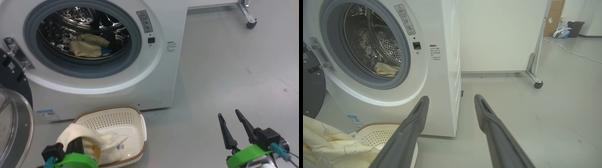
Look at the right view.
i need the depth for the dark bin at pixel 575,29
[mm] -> 1741mm, roughly.
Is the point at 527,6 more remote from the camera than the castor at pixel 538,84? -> No
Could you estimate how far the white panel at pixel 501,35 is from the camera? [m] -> The depth is 0.882m.
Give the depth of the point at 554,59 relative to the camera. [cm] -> The depth is 131.3cm.
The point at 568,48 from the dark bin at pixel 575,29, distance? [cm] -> Estimated: 59.0cm.
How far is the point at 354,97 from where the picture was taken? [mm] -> It's about 509mm away.
